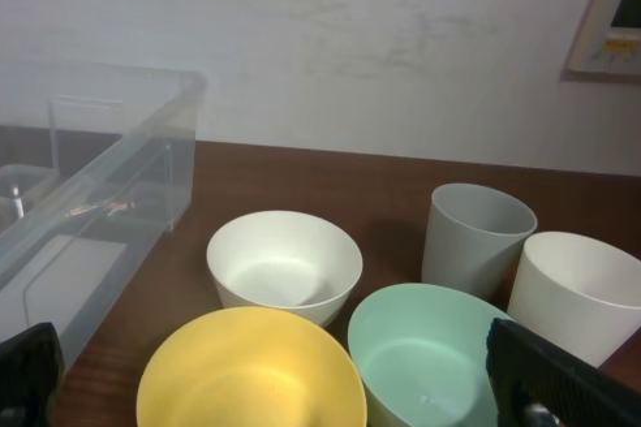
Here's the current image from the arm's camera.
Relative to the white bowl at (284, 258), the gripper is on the left.
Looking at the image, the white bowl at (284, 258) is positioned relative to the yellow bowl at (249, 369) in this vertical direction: up.
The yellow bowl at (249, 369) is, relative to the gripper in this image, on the left.
